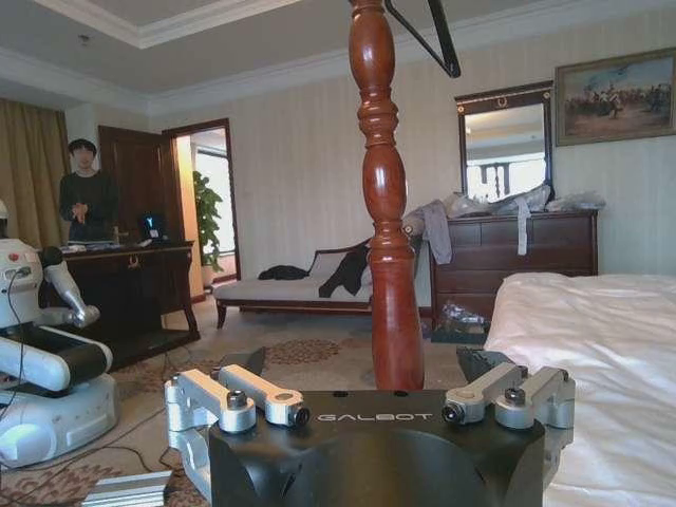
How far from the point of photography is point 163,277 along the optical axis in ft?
10.93

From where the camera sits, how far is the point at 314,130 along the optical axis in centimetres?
406.9

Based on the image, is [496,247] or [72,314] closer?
[72,314]

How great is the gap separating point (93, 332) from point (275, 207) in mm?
2166

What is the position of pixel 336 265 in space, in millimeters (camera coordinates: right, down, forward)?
(-33, 69, 3932)

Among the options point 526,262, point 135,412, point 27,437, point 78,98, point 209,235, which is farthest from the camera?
point 209,235

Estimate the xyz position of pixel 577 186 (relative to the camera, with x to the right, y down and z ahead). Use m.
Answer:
(1.871, -0.567, 3.262)

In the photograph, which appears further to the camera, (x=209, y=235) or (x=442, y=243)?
(x=209, y=235)

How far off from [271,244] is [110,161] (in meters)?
1.82

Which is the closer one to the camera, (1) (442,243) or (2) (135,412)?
(2) (135,412)

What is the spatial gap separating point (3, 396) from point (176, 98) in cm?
384.4

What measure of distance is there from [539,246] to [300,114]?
99.53 inches

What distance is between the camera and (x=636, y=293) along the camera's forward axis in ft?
4.14

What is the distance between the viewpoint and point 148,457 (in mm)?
1658

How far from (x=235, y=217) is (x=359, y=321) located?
72.43 inches

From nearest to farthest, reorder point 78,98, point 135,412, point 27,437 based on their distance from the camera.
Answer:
1. point 27,437
2. point 135,412
3. point 78,98

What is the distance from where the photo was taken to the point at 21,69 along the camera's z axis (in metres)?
3.56

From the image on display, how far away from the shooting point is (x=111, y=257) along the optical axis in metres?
2.72

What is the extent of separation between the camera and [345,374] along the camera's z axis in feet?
8.09

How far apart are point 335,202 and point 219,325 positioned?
1599mm

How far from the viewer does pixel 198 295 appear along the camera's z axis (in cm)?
525.6

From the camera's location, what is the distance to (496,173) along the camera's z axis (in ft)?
11.33

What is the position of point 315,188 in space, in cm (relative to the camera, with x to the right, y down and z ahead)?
(-24.4, -69.1, 413.1)
